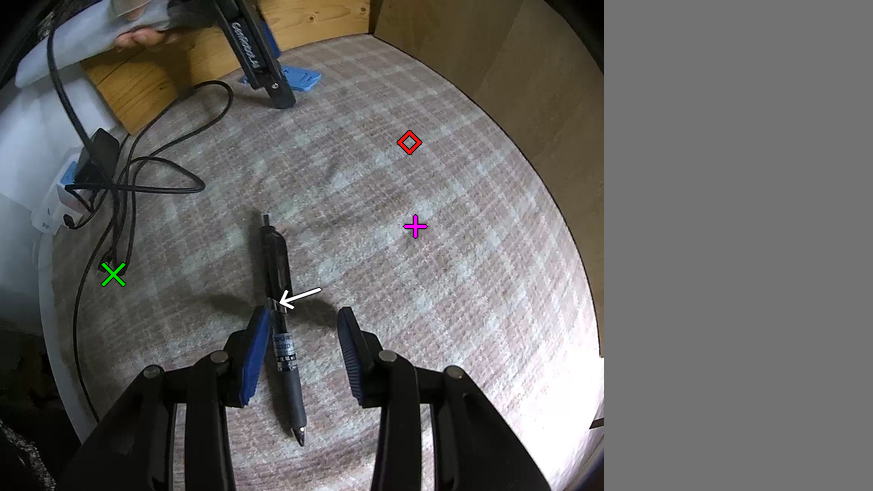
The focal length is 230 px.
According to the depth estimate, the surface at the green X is 16.8 centimeters from the camera.
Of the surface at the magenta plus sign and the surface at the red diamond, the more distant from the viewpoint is the surface at the red diamond.
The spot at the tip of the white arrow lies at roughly 13.4 centimeters from the camera.
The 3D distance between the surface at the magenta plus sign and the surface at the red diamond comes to 8.6 centimeters.
